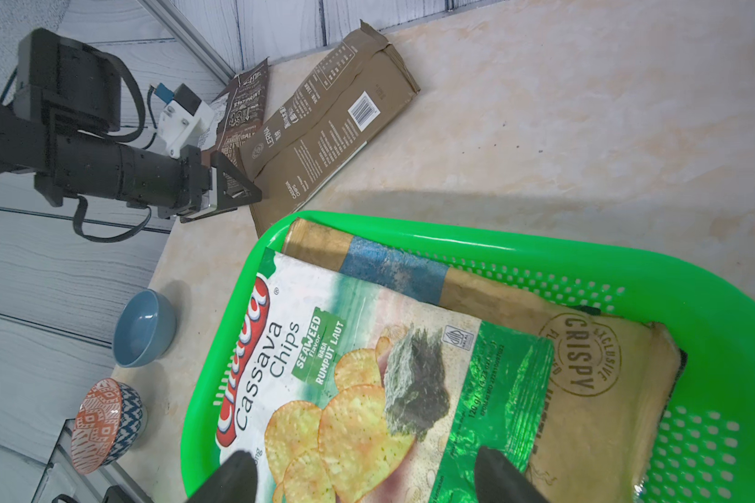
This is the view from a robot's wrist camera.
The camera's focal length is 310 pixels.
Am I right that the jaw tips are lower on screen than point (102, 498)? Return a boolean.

false

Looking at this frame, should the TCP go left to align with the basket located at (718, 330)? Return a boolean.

false

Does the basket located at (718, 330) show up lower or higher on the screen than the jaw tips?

higher

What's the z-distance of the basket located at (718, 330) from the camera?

about 15.2 centimetres

